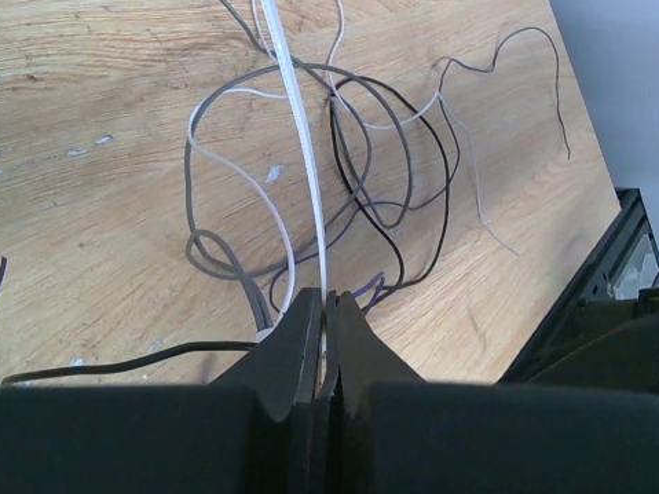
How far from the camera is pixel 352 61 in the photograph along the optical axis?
0.406 m

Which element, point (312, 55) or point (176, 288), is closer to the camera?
point (176, 288)

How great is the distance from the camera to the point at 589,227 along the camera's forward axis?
65.0 centimetres

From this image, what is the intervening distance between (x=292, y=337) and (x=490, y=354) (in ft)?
1.321

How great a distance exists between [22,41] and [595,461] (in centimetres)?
29.2

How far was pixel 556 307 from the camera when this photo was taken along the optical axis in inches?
22.07

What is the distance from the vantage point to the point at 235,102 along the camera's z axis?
327mm

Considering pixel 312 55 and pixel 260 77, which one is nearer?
pixel 260 77

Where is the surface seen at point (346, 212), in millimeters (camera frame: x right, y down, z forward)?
(11, -24, 377)

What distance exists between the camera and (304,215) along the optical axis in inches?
13.82

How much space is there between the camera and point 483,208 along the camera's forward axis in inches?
19.61

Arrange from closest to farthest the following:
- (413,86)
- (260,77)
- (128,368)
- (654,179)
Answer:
(128,368)
(260,77)
(413,86)
(654,179)

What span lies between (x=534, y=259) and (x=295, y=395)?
51.8 centimetres

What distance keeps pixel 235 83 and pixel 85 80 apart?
9.2 centimetres

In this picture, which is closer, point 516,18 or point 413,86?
point 413,86

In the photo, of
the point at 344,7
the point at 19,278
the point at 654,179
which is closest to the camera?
the point at 19,278

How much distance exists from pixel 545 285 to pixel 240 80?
0.383 meters

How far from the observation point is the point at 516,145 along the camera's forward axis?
0.559 meters

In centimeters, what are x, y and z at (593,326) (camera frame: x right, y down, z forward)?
(26.9, 8.1, 54.9)

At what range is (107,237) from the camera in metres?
0.264

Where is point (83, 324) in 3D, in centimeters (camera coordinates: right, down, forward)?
(-11.5, 3.6, 25.0)

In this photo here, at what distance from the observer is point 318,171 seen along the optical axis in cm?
36.5

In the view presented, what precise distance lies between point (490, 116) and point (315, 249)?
0.277 m
